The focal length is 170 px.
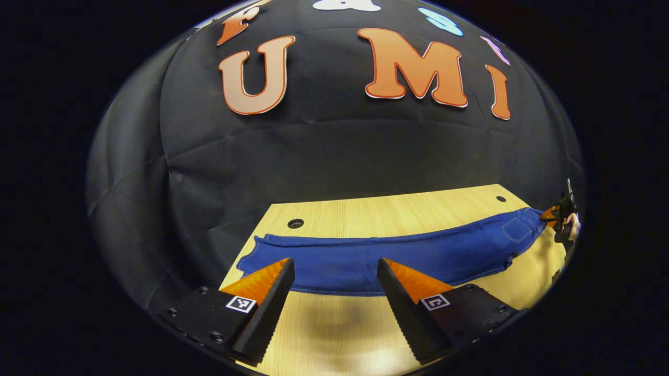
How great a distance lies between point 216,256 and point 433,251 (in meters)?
0.940

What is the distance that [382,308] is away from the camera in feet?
0.744

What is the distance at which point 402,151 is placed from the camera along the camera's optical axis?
508 mm

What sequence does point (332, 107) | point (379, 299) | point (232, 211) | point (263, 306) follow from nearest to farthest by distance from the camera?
point (263, 306) → point (379, 299) → point (332, 107) → point (232, 211)

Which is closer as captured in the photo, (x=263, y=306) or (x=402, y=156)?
(x=263, y=306)

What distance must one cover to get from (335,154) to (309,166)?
0.102 m

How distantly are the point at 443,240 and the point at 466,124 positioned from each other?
468mm

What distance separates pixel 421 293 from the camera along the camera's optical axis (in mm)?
79

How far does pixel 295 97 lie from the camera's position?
421 millimetres

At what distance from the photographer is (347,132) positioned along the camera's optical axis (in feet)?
1.580

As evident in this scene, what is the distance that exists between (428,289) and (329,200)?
56.7cm

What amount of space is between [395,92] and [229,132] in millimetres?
563

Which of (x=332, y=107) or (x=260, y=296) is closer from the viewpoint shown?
(x=260, y=296)

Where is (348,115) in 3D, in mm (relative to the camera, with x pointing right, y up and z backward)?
(43, 254, -450)

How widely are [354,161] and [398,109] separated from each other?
241mm

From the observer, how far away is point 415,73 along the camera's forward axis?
33.4 cm

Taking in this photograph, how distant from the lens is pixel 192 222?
1.737 feet

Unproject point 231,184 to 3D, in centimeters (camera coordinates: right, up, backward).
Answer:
(-39.6, 3.0, -56.3)

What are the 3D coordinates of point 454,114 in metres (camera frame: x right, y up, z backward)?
(0.412, 0.296, -0.403)

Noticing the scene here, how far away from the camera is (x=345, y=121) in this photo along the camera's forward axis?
46.1 centimetres

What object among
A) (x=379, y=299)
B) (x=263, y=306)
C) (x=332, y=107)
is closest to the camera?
(x=263, y=306)

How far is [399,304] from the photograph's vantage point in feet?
0.271

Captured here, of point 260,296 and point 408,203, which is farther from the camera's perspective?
point 408,203
